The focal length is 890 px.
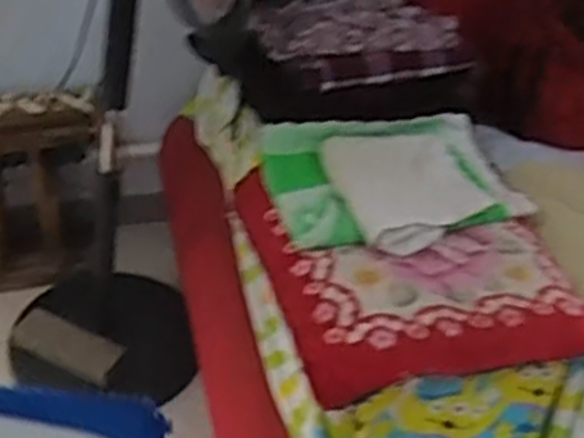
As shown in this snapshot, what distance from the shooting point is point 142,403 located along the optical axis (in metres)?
0.869

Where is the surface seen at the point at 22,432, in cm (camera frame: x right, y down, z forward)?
(-24.6, 19.5, 79.7)

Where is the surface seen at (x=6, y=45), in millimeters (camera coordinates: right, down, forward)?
(-572, -349, 1738)

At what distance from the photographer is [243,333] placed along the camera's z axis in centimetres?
140.8

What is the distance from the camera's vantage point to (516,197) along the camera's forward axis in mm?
1347

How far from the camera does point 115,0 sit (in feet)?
4.732

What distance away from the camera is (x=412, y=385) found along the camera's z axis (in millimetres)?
1091

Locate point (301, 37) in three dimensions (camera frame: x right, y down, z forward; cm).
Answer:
(1.4, -28.4, 138.8)

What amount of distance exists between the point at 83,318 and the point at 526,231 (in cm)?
100.6

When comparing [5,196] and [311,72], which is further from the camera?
[5,196]

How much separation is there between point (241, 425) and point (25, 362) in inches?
21.19

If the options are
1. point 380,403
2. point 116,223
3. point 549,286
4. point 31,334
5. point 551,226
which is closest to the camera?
point 380,403

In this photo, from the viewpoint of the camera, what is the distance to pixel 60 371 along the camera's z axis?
1693mm

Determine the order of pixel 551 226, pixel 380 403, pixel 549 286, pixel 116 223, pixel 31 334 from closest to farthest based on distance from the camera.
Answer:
pixel 380 403 < pixel 549 286 < pixel 551 226 < pixel 31 334 < pixel 116 223

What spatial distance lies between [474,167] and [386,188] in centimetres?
19.9

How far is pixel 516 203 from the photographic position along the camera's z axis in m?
1.335

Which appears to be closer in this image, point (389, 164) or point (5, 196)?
point (389, 164)

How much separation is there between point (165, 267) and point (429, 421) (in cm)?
88.8

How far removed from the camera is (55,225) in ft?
6.040

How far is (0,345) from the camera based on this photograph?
1.869 meters

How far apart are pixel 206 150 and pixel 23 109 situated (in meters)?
0.385

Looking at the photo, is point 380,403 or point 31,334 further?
point 31,334

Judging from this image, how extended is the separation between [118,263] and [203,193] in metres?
0.272
